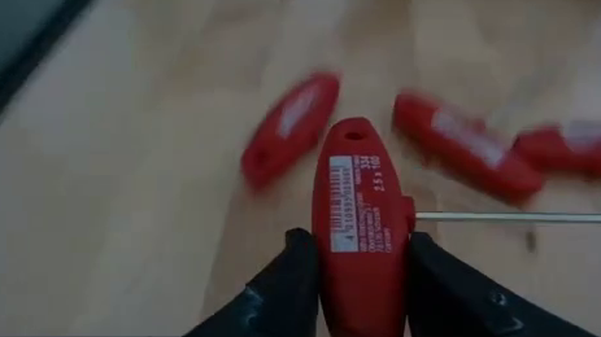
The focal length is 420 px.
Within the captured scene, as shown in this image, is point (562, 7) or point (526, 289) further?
point (562, 7)

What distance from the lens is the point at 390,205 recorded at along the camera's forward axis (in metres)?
0.103

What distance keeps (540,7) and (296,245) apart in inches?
11.52

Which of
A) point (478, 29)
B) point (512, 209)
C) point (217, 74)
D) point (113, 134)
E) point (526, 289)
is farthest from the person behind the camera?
point (478, 29)

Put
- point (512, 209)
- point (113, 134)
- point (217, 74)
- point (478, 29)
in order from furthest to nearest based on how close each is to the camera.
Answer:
point (478, 29) > point (217, 74) > point (113, 134) > point (512, 209)

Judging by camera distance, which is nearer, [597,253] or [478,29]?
[597,253]

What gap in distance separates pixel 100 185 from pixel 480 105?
0.192 metres

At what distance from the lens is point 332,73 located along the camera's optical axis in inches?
9.43

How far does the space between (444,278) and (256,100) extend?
0.164 m

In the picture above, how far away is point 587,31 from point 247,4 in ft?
0.750

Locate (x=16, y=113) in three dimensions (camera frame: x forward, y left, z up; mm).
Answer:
(216, 142, 27)

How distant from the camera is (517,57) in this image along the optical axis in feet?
0.823

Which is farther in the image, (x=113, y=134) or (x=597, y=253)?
(x=113, y=134)

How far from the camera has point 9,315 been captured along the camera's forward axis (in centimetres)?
14.9

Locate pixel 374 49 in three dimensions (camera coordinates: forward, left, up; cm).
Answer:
(25.4, -4.5, 7.2)

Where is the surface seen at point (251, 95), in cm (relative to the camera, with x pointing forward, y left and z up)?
(22.6, 2.6, 3.9)

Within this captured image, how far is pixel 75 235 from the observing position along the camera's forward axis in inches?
6.71

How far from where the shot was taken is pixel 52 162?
0.195 m

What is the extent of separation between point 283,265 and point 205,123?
14.1 cm

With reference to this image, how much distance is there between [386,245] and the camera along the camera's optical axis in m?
0.095

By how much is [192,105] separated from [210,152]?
0.116ft

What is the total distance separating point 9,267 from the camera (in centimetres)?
16.1

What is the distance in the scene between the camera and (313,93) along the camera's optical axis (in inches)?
8.04
